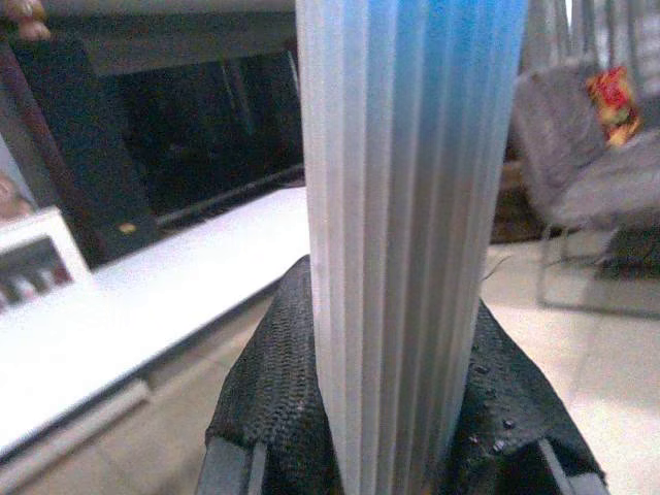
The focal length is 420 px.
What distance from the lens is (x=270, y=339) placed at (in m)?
0.068

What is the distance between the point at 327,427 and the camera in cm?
6.1

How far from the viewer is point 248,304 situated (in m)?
0.677

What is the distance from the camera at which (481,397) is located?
2.46 inches

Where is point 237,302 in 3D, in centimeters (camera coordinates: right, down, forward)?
(-15.6, 8.7, 66.3)

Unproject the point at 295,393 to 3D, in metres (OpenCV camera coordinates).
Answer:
(-0.006, 0.021, 0.059)

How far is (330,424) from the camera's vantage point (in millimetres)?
61

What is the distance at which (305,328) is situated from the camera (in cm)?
6.7

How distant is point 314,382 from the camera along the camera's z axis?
6.1 cm

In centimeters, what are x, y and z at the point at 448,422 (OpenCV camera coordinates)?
(1.6, 2.5, 6.1)

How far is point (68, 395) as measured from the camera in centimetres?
52.2

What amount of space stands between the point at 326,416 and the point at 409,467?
0.015 m

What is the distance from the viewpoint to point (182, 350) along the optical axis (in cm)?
60.0

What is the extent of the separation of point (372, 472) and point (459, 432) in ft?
0.047
